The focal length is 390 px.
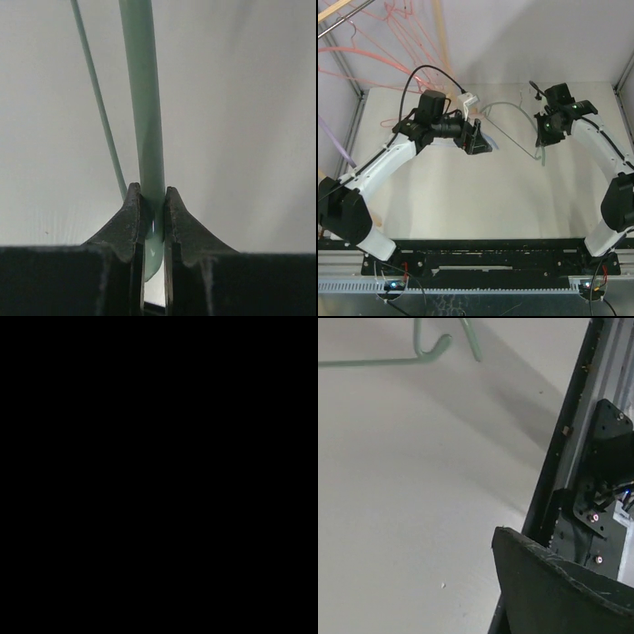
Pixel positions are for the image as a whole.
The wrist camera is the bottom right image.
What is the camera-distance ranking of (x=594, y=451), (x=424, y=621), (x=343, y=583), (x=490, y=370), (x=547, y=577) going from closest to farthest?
(x=547, y=577) → (x=343, y=583) → (x=424, y=621) → (x=490, y=370) → (x=594, y=451)

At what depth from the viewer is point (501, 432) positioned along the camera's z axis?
19.73 inches

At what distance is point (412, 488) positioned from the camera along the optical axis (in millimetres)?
408

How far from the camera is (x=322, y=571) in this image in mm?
332

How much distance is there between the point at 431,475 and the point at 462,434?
69 mm

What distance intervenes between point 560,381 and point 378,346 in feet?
0.910

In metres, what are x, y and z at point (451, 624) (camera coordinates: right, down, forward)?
(-0.025, 0.153, 0.401)

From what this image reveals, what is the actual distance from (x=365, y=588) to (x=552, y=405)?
1.175 feet

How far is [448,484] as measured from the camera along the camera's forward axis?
43.7cm

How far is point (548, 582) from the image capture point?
4.11 inches

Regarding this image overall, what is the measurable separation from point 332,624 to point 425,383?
278 mm

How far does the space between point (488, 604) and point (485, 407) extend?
0.763 feet

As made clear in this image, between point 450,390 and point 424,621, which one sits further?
point 450,390

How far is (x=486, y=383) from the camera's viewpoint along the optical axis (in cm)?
50.5

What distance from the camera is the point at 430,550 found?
15.94 inches

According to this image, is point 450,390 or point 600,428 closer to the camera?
point 450,390

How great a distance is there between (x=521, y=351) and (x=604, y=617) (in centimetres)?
51.8

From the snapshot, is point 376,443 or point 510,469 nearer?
point 376,443

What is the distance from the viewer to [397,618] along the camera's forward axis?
366 millimetres

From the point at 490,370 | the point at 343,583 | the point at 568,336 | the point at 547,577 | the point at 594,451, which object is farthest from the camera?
the point at 568,336

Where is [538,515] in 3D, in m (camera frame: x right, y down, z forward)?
(0.074, 0.050, 0.516)

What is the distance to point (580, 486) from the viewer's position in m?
0.542

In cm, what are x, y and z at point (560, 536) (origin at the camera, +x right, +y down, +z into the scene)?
(9.9, 7.5, 51.1)
